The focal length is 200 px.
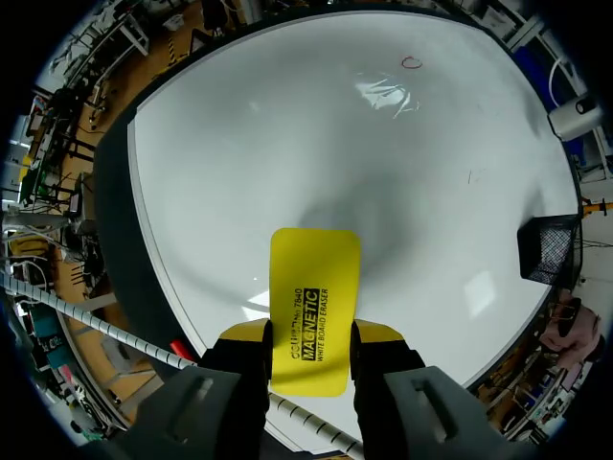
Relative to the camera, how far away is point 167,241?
6.64 inches

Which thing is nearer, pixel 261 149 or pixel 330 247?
pixel 330 247

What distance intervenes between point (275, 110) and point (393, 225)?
0.504ft

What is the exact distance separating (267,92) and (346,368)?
0.241m

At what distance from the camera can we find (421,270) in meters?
0.163

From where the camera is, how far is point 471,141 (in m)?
0.161

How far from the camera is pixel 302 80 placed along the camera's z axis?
0.167m

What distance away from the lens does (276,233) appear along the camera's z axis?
100mm

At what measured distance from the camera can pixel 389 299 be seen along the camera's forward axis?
16.3 centimetres

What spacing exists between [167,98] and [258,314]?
295 millimetres

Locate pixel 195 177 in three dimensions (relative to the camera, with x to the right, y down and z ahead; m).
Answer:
(-0.113, -0.055, 0.168)

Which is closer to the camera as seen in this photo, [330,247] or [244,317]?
[330,247]

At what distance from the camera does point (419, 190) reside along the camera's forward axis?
16.3 cm

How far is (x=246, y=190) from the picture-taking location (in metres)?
0.167

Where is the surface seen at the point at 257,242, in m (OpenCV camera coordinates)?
(-0.046, 0.007, 0.166)

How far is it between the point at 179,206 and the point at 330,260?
162mm

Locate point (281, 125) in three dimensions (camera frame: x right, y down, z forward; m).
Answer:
(-0.028, -0.102, 0.167)

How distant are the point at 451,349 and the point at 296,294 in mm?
205

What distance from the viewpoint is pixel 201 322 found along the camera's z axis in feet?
0.548

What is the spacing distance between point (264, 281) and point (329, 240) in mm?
90

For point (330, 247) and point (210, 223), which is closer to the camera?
point (330, 247)
